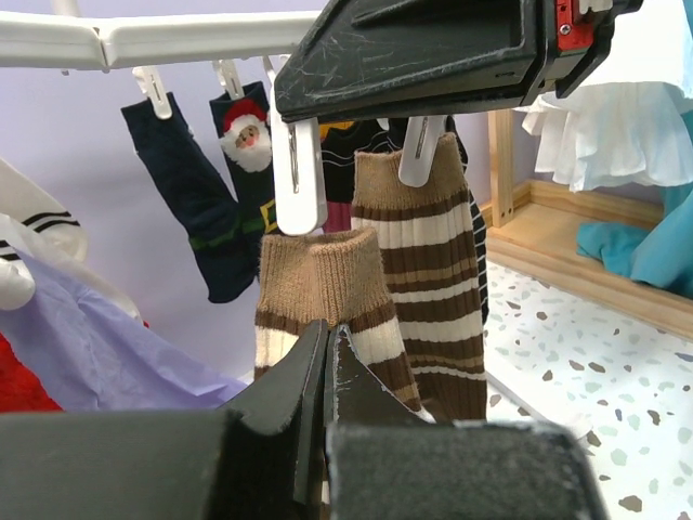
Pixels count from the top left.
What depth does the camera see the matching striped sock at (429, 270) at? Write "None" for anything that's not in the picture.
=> approximately 9.0 in
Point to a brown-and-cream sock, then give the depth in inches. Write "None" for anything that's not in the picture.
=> (321, 277), 5.6 in
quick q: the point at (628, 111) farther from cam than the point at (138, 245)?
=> no
